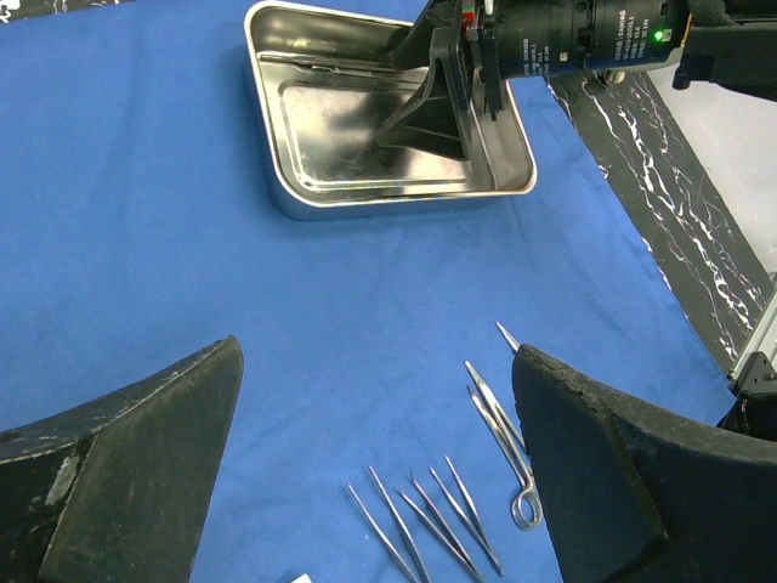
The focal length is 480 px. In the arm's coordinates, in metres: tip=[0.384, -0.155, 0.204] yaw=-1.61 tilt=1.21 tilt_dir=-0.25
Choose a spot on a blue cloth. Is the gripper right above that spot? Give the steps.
Blue cloth: pixel (146, 219)
Spot straight below the gripper: (241, 394)
Offset right in the picture: about -0.070 m
Offset up in the picture: about 0.107 m
Picture right, in the arm's axes = (cos(yaw), sin(yaw)) = (cos(-1.61), sin(-1.61)) = (-0.039, -0.999)
Picture up, in the arm's axes = (-sin(yaw), cos(yaw)) = (0.999, -0.039)
Move = offset right * picture right + offset up * picture up = -0.070 * (-0.039, -0.999) + 0.107 * (0.999, -0.039) = (0.110, 0.066) m
New position = tip + move = (0.384, -0.155) + (0.110, 0.066) = (0.494, -0.089) m
Length of the move = sqrt(0.110^2 + 0.066^2) = 0.128 m
Lined up (within 0.02 m)? 0.128 >= 0.02, so no
